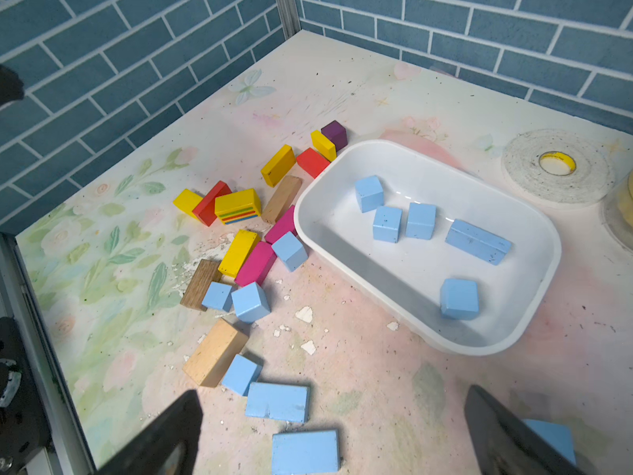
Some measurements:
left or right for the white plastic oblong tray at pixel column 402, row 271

Right

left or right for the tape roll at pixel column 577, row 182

Right

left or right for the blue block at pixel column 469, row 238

Right

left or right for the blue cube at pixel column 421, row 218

Right

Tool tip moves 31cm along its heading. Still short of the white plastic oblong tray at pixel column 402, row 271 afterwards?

No

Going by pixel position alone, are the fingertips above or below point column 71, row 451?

Above

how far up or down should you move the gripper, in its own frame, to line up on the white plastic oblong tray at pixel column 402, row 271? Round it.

Down 0.08m

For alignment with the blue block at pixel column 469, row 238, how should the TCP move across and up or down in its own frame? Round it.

Right 0.16m / down 0.04m

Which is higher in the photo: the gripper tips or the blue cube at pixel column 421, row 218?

The blue cube at pixel column 421, row 218

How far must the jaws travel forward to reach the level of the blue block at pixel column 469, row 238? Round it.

0.21m

